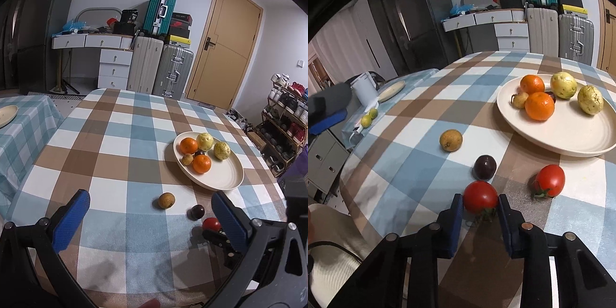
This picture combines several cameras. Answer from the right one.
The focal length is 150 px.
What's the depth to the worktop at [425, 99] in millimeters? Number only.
315
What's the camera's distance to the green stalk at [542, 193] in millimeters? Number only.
109
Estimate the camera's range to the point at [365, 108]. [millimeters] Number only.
661
